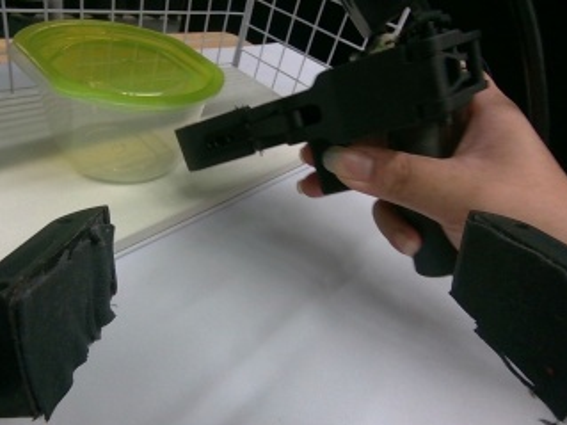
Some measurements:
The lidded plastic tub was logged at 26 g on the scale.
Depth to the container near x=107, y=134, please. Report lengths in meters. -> 0.189 metres
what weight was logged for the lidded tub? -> 26 g
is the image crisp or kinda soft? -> Somewhat soft and grainy
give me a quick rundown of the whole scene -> A hand reaches in from the right holding a black handheld device with a grip. A clear plastic tub with a green lid sits at the upper left on a light surface, with white wire grid behind it. Two dark gripper fingers show at the lower left and right edges.
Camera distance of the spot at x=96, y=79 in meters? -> 0.220 metres
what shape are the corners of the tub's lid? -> Rounded
